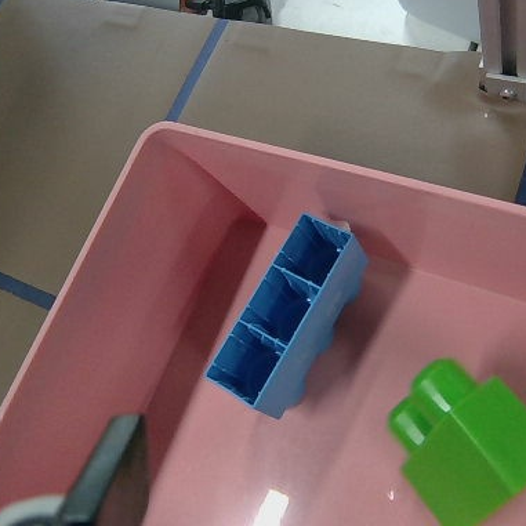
The estimated length of the blue block is 9.7 centimeters.
